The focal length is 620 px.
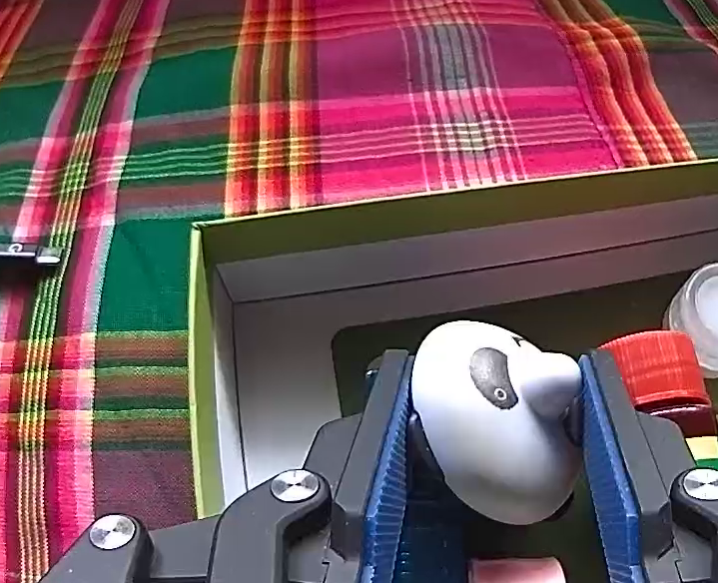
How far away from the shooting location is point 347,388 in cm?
15.2

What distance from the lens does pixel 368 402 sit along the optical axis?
0.350 feet

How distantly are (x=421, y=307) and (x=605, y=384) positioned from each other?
0.066m

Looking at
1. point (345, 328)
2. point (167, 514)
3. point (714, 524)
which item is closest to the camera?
point (714, 524)

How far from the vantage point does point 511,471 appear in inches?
4.23

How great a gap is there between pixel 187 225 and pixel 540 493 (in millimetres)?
126

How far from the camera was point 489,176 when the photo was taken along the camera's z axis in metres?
0.187

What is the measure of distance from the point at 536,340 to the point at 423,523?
5.9 centimetres

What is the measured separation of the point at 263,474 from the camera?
142 mm

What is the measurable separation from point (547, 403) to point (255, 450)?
72mm

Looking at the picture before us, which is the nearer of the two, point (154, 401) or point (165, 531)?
point (165, 531)

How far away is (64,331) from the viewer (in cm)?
16.5

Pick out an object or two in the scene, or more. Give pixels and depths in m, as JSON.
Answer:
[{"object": "plaid cloth", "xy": [395, 51], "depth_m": 0.218}, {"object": "grey-white mouse", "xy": [495, 420], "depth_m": 0.108}]

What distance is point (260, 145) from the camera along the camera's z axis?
7.76 inches

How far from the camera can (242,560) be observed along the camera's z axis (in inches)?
2.90

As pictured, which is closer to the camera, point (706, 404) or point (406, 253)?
point (706, 404)

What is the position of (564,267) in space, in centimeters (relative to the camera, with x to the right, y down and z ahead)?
(5.7, -0.6, 16.5)

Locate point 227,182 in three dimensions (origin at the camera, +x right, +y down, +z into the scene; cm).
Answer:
(-4.2, -3.3, 19.0)
